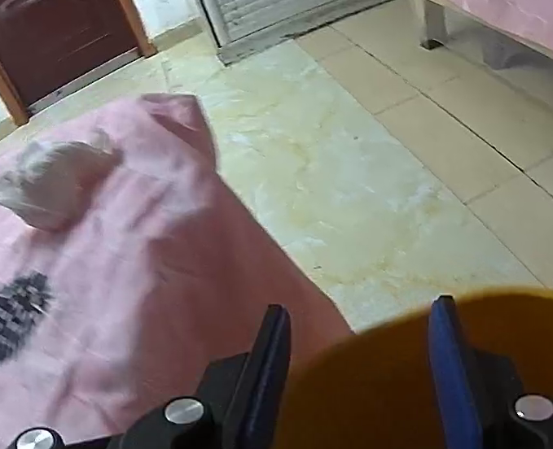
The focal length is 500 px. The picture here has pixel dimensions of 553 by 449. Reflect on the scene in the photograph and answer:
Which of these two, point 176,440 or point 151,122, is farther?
point 151,122

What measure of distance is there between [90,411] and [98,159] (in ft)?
0.486

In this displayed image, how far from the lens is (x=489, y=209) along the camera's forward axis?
1116 mm

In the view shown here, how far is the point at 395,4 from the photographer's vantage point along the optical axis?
2.065 metres

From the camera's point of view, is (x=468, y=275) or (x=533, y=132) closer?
(x=468, y=275)

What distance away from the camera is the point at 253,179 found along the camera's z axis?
149.3 cm

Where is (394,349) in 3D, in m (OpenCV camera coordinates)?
(0.067, 0.073, 0.278)

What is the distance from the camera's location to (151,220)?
8.47 inches

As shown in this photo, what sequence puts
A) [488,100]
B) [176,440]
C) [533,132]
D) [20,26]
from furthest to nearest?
[20,26], [488,100], [533,132], [176,440]

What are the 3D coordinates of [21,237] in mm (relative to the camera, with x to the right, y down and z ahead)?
(-140, 9, 248)

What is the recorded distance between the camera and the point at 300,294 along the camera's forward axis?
0.910 ft

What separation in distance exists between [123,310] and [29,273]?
0.074 m

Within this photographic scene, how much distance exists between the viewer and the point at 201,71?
217.6 cm

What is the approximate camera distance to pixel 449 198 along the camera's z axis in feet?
3.881

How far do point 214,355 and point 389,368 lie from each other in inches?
5.12

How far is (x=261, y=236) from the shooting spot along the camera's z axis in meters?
0.254

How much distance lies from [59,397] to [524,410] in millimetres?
151
